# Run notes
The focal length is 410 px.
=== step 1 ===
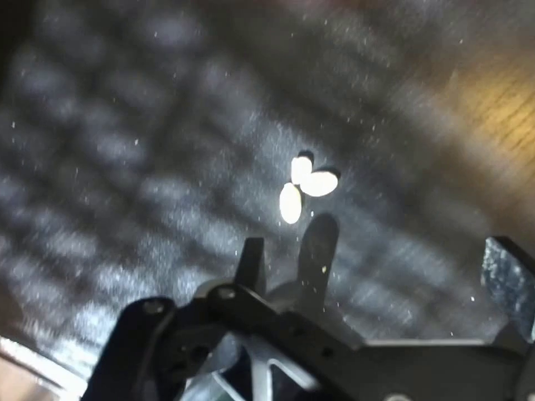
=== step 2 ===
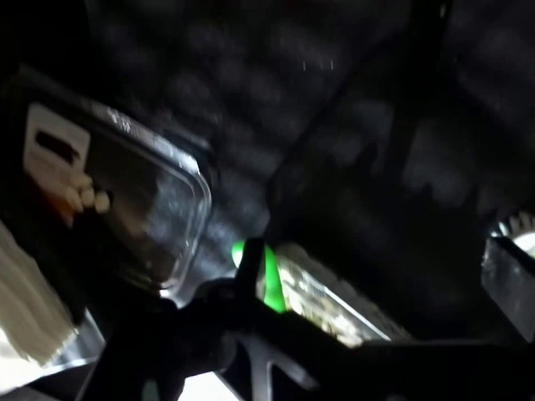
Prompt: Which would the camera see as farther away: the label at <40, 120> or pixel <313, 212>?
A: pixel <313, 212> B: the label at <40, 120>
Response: B

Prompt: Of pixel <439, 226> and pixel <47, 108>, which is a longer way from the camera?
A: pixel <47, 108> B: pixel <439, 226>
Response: A

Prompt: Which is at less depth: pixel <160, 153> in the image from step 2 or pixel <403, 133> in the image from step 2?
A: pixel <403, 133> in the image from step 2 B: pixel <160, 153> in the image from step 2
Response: A

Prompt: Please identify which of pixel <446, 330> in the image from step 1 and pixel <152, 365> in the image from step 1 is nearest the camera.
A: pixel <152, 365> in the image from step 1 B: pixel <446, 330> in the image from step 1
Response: A

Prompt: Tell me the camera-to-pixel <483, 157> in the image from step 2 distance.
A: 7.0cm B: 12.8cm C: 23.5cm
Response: C

